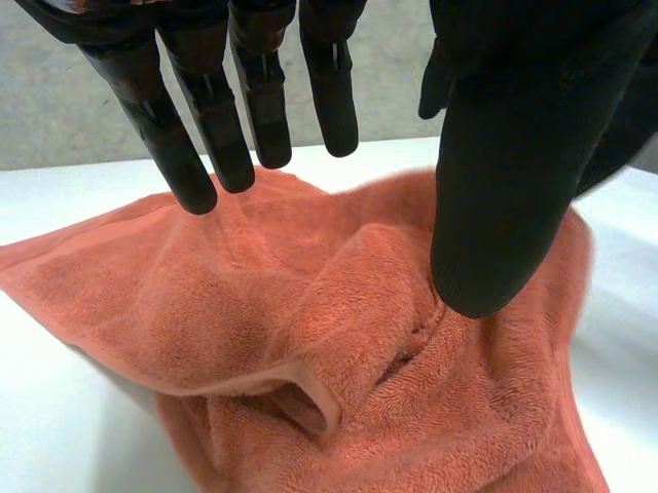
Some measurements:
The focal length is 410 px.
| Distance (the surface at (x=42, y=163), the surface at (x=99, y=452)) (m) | 0.612 |
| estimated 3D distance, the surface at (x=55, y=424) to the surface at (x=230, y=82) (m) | 0.620 |
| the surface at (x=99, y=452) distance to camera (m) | 0.224 |
